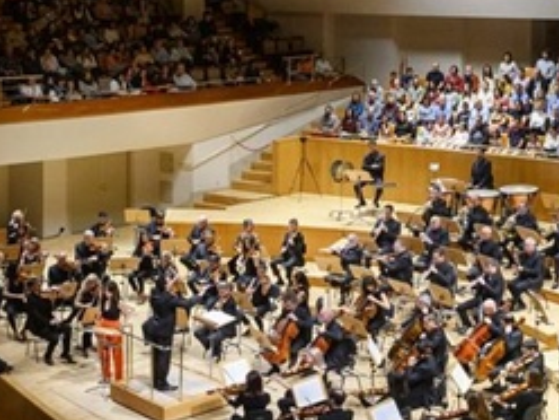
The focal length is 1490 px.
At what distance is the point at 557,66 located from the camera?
72.8 feet

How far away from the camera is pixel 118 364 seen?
14832 mm

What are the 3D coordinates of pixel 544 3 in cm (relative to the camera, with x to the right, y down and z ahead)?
(409, -318, 2278)

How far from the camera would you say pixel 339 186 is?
73.1ft

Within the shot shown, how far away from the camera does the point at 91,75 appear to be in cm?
2134

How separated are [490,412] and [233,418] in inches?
85.9

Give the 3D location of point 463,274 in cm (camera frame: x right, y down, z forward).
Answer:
(224, 78, 1821)

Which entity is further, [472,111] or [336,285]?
[472,111]

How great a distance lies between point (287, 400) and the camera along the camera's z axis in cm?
1245

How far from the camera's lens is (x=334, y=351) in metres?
13.2

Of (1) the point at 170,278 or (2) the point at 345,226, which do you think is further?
(2) the point at 345,226

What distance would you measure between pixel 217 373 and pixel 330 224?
575 cm

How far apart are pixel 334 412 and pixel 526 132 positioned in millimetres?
9573

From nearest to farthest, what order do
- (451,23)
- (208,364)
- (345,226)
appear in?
(208,364) < (345,226) < (451,23)

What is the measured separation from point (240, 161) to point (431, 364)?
38.3 feet

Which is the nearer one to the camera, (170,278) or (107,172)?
(170,278)

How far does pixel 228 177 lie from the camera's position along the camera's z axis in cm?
2372

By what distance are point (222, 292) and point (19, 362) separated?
2.39 m

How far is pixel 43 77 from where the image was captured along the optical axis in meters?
20.6

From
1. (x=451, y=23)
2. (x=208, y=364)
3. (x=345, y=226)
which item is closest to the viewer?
(x=208, y=364)

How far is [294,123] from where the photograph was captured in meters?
23.5

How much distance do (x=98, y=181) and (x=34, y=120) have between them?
388cm

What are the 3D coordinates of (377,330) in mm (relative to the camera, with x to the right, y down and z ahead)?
(940, 1151, 14392)
